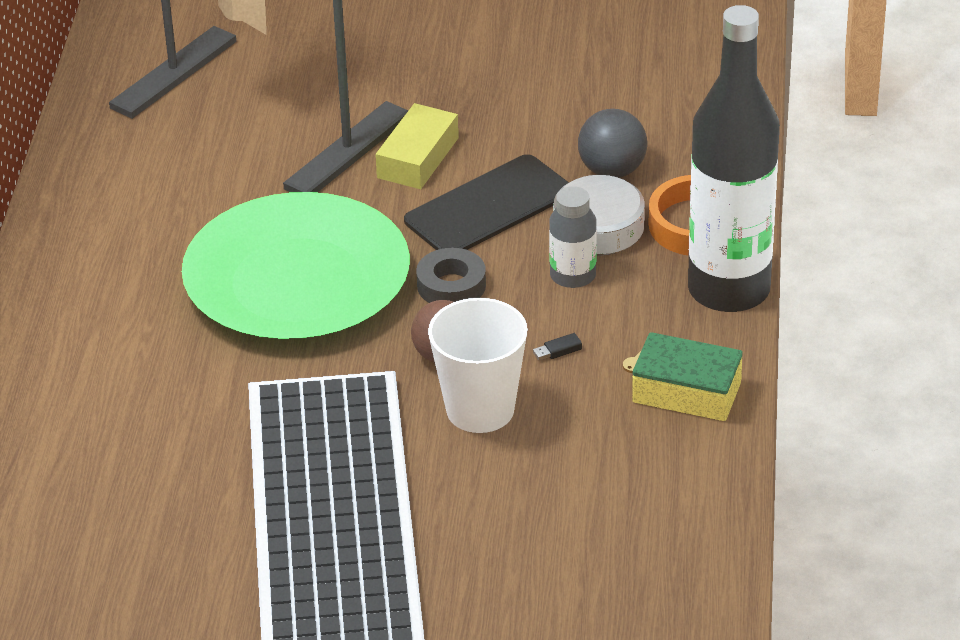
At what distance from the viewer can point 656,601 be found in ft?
7.663

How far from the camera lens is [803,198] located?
392.1 centimetres

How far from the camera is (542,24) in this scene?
9.683 ft

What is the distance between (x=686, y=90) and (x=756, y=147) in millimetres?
385

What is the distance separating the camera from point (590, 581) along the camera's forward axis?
2.354 m

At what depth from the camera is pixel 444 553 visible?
93.79 inches

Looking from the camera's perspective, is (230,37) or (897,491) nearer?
(230,37)

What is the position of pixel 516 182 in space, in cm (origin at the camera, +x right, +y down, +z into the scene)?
(3.5, -13.2, 274.2)

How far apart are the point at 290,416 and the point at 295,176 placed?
1.128 feet

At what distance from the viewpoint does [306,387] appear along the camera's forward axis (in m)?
2.516

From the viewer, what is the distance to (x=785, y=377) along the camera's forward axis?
3.648 metres

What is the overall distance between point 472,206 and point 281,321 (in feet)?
0.766

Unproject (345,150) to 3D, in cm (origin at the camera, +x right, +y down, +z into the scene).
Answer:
(-13.1, -16.5, 278.0)

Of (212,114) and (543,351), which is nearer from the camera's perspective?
(543,351)

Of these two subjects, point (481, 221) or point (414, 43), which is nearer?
point (481, 221)

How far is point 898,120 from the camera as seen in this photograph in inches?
159.38

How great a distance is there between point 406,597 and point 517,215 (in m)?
0.509
